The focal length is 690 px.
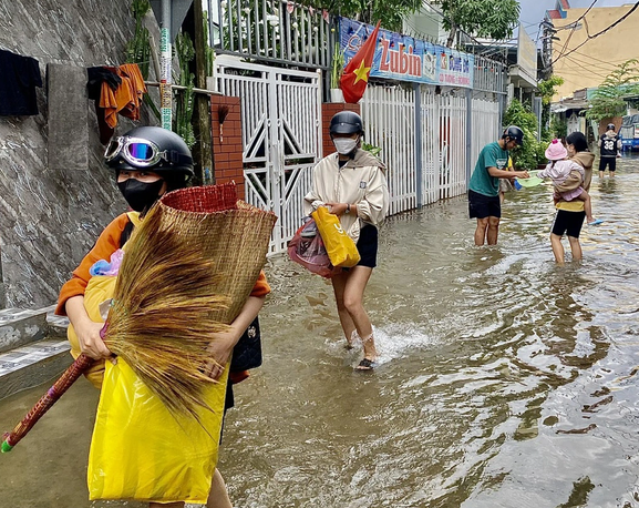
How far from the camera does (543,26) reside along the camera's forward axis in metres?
30.7

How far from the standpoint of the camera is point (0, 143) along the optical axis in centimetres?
518

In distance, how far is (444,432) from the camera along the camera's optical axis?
3856 mm

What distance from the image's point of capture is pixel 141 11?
6484 mm

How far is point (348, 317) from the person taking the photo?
5.15m

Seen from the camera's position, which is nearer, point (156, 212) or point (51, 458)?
point (156, 212)

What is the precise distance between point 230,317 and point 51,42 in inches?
168

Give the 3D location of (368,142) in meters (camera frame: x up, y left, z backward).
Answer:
(1.86, -0.81, -11.55)

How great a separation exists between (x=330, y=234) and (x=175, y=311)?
2502mm

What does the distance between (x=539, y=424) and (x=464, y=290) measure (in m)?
3.25

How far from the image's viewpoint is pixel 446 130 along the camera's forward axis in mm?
15131

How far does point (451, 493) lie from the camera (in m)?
3.21

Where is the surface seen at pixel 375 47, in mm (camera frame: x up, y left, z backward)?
(3344, -912, -11189)

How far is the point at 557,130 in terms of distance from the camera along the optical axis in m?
40.8

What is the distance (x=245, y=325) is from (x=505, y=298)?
15.8ft

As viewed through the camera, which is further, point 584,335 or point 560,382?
point 584,335

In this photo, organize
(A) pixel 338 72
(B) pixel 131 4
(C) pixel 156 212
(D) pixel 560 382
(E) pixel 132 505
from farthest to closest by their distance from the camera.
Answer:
(A) pixel 338 72 > (B) pixel 131 4 > (D) pixel 560 382 > (E) pixel 132 505 > (C) pixel 156 212

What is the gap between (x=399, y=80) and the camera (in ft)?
40.3

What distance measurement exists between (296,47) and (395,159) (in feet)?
12.7

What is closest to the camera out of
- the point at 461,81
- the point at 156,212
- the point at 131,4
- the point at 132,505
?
the point at 156,212

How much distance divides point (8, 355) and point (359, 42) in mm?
7762

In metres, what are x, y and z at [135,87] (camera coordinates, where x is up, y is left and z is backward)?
(1.48, 1.63, -6.07)

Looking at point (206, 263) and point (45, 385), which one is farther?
point (45, 385)
